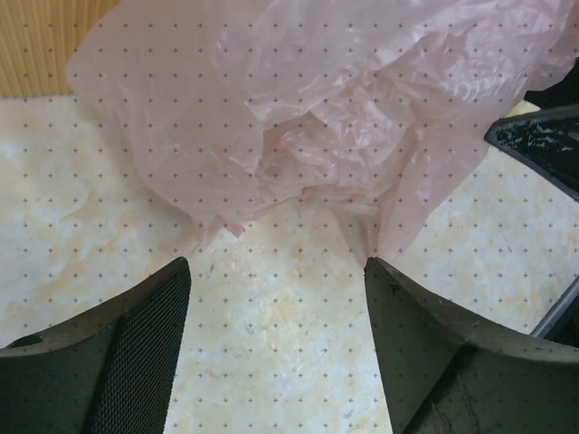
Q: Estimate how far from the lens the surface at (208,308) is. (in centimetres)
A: 27.1
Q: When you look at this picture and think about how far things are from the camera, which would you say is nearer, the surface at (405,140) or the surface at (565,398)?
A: surface at (565,398)
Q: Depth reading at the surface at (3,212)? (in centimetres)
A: 22.5
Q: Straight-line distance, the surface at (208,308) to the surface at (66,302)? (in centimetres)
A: 8.9
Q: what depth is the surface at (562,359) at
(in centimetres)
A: 4.9
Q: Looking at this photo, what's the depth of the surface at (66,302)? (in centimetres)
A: 23.2
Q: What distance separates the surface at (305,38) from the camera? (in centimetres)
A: 13.7
